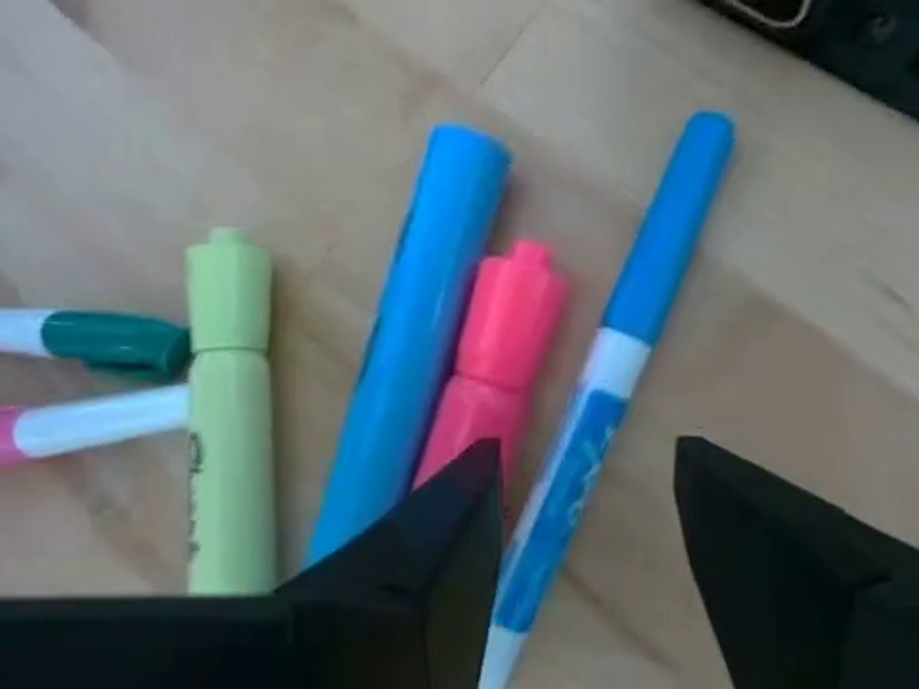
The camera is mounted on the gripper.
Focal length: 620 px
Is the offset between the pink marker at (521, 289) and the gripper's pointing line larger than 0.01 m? Yep.
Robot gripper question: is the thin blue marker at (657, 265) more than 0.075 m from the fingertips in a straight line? Nope.
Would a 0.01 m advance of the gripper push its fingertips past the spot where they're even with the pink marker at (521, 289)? Nope.
